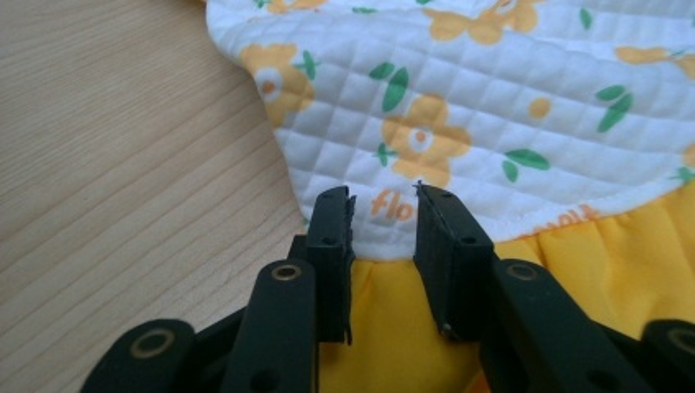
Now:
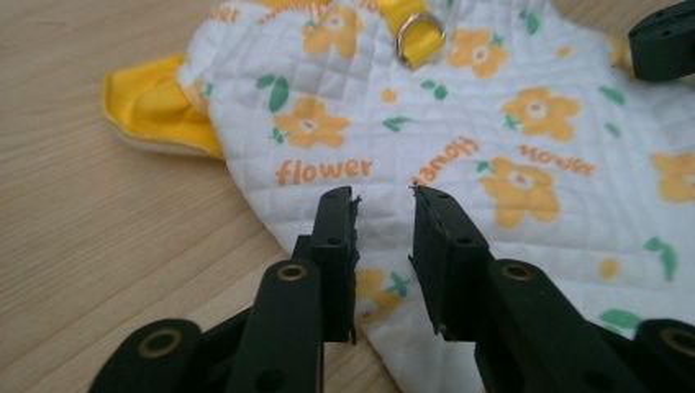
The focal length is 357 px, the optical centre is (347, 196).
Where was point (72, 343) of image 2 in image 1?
[79, 207]
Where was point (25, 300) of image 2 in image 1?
[34, 177]
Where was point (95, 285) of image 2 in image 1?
[94, 162]
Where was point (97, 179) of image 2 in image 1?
[87, 78]
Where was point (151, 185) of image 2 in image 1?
[137, 80]
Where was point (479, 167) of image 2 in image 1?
moved
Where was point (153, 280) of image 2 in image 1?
[145, 156]
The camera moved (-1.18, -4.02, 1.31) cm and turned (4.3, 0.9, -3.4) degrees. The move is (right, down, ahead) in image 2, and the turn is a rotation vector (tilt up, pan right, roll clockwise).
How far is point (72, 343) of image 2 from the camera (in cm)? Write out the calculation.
Same point in image 1: (79, 207)
Lens distortion: small
Without the rotation = (79, 207) rotated by (-4.3, -0.9, 3.4) degrees = (68, 218)
Shift in y = 218 - 343 = -125 px
Pixels from centre = 218 - 196 = 22 px
Depth = (focal length * move down - pixels from centre * move ahead) / shift = (357 * (-4.02) - 22 * 1.31) / (-125) = (-1435.14 - 28.82) / (-125) = -1463.96 / (-125) = 11.7 cm
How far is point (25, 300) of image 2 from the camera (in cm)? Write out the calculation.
Same point in image 1: (34, 177)
Lens distortion: small
Without the rotation = (34, 177) rotated by (-4.3, -0.9, 3.4) degrees = (26, 185)
Shift in y = 185 - 300 = -115 px
Pixels from centre = 185 - 196 = -11 px
Depth = (focal length * move down - pixels from centre * move ahead) / shift = (357 * (-4.02) - (-11) * 1.31) / (-115) = (-1435.14 - (-14.41)) / (-115) = -1420.73 / (-115) = 12.4 cm
